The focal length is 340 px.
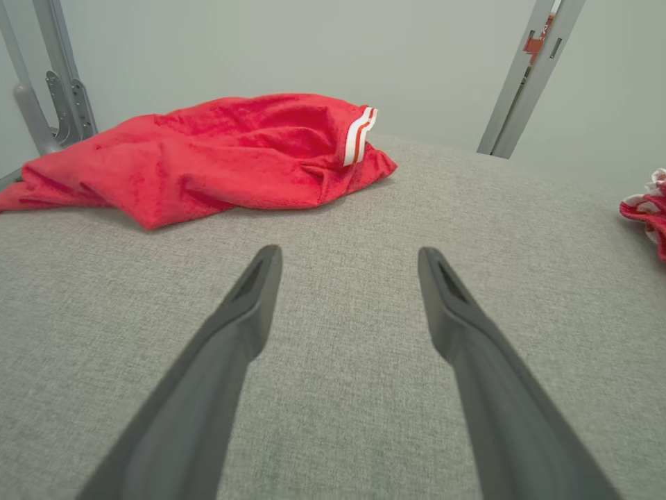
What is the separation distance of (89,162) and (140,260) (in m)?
0.087

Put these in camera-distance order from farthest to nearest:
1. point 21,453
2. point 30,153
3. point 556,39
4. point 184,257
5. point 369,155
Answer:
point 30,153 → point 556,39 → point 369,155 → point 184,257 → point 21,453

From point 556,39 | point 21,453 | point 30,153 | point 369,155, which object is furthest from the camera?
point 30,153

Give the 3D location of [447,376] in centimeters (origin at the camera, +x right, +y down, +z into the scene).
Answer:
(6.4, 7.1, 19.0)

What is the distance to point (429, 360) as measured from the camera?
0.642 ft

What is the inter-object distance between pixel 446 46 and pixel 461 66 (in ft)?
0.156

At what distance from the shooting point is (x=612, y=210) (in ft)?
1.155

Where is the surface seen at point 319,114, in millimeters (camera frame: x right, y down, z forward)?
(-12, -125, 306)

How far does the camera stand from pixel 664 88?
587 millimetres

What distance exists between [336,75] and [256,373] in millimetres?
667

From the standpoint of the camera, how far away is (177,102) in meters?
0.789

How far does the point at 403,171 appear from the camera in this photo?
1.156ft

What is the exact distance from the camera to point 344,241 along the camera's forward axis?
257mm

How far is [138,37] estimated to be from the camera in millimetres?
717

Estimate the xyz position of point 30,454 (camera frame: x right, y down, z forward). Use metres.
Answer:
(-0.135, 0.092, 0.148)

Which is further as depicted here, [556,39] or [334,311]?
[556,39]

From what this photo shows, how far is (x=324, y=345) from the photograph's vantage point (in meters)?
0.196

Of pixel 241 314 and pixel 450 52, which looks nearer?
pixel 241 314

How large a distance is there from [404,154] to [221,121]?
0.204 m

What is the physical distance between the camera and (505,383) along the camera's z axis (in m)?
0.064

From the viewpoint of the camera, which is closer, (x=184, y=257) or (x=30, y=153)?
(x=184, y=257)

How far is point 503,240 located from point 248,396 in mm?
229

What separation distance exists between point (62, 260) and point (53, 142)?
801mm
